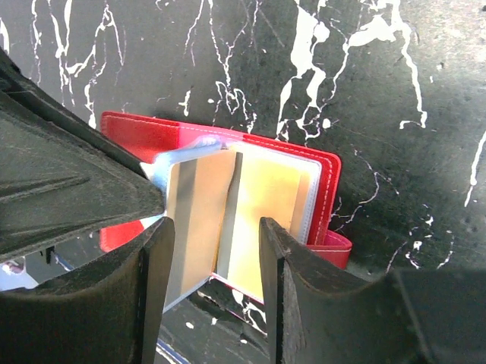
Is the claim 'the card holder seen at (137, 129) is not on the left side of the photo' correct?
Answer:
No.
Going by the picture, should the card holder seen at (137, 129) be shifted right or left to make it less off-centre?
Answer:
Right.
